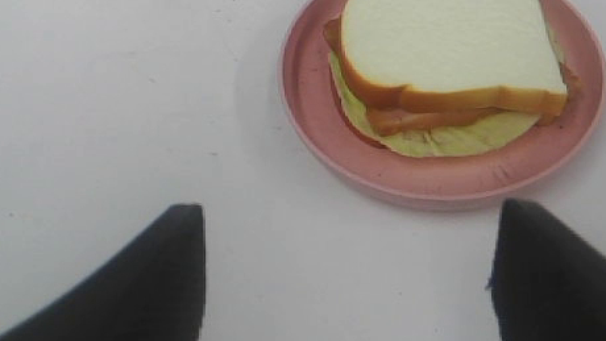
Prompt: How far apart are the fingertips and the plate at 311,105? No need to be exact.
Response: approximately 12 inches

